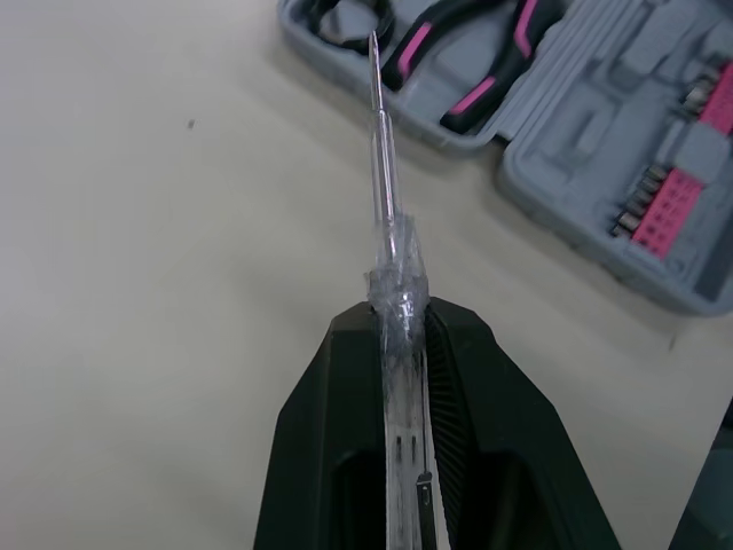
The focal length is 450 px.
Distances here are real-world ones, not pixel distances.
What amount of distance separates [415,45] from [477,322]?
0.567 feet

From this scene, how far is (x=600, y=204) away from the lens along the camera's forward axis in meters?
0.207

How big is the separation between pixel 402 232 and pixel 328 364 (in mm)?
43

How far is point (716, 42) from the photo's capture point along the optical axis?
23.1cm

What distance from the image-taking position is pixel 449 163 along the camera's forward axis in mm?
214

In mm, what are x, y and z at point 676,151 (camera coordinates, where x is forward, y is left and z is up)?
(211, -146, 60)

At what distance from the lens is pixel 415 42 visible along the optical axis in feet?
0.684

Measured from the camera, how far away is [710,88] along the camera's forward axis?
0.740ft

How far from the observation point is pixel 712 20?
0.771 ft

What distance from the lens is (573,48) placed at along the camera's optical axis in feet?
0.723

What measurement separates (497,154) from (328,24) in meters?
0.102

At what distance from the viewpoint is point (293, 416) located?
0.065 meters

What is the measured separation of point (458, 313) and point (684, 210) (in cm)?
17.5

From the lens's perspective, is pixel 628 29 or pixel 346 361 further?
pixel 628 29

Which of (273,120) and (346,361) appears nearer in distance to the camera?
(346,361)

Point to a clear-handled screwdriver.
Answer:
(385, 182)

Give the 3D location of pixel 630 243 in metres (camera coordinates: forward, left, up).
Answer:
(0.194, -0.114, 0.015)
